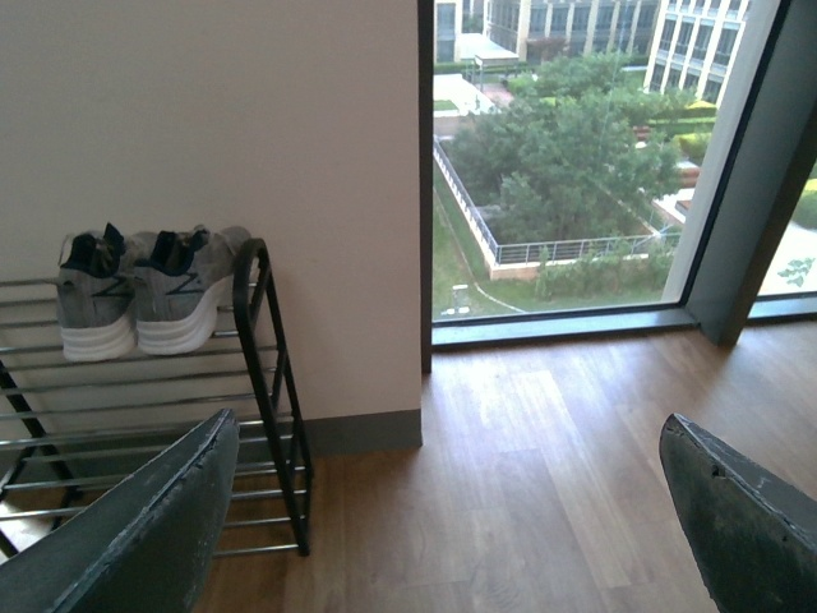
Prompt: Compute the real length of the grey sneaker located at <185, 277>.
A: 9.7cm
B: 41.9cm
C: 25.8cm
D: 15.8cm
Response: D

Prompt: Would a 4cm slot accommodate the grey sneaker located at <185, 277> widthwise?
A: Yes
B: No
Response: B

Prompt: So how far away from us is the grey sneaker located at <185, 277> in this picture?
A: 109.8cm
B: 216.8cm
C: 55.6cm
Response: C

